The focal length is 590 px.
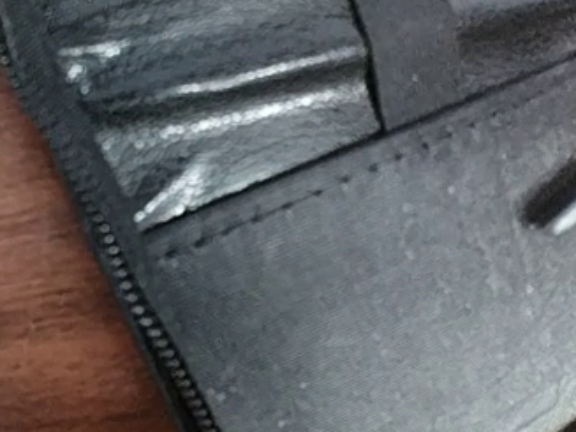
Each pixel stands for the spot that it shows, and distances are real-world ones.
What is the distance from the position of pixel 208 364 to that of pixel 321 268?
0.023 metres

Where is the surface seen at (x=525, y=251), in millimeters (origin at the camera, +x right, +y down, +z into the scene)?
(45, 7, 107)

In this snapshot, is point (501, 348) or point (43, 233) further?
point (501, 348)

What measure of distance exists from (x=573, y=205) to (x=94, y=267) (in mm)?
88

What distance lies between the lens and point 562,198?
10.7cm

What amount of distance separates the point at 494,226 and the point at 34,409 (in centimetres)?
8.5

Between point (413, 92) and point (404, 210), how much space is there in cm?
1.9

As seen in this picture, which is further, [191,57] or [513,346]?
[513,346]

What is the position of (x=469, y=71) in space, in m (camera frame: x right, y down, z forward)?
(0.032, -0.025, 0.098)

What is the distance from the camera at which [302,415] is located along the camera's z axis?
0.095m

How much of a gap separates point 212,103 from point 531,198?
62mm

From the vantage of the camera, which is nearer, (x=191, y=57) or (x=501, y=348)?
(x=191, y=57)

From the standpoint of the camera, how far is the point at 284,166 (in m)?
0.091

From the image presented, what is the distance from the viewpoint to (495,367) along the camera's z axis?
4.26 inches

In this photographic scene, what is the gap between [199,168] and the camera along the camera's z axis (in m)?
0.086

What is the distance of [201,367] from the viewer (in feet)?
0.290

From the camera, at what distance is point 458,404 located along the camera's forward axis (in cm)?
10.6

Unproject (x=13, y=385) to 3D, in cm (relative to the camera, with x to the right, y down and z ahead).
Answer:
(-4.3, 2.7, 8.5)

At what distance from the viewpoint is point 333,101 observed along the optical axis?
9.1 centimetres

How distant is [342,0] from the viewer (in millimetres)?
89
